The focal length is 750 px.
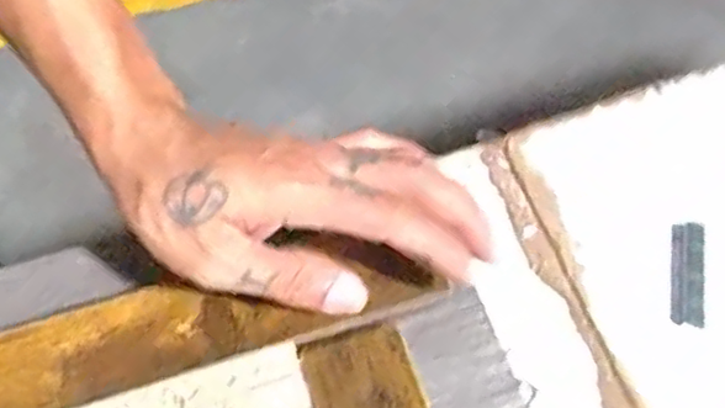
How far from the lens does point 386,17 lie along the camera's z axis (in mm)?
1546

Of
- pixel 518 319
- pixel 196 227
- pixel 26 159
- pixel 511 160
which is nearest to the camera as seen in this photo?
pixel 196 227

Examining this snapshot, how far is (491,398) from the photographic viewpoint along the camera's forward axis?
0.327m

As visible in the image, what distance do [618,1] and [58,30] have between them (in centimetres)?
141.2

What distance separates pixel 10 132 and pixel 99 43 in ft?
4.056

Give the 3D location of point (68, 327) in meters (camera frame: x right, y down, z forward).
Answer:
(-0.128, 0.054, 0.326)

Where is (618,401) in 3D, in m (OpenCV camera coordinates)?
(0.116, 0.090, 0.340)

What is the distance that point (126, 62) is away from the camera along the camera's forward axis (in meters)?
0.314

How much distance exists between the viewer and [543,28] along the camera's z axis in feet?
5.005

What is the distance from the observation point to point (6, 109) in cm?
140.7

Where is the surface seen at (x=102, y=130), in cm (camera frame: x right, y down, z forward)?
(-10.6, -3.0, 30.6)

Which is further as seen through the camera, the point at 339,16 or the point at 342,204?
the point at 339,16

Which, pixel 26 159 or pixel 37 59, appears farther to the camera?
pixel 26 159

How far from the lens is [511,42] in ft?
5.020

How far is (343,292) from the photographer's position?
30.4 centimetres

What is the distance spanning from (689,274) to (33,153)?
1316 mm

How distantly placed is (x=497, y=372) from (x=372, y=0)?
129.8cm

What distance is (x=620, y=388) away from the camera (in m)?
0.342

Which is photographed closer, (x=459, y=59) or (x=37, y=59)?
(x=37, y=59)

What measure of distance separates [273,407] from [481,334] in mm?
101

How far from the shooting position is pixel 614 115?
16.33 inches

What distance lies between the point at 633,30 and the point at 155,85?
136.9 cm

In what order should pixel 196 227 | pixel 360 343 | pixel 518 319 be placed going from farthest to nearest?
pixel 518 319 → pixel 360 343 → pixel 196 227
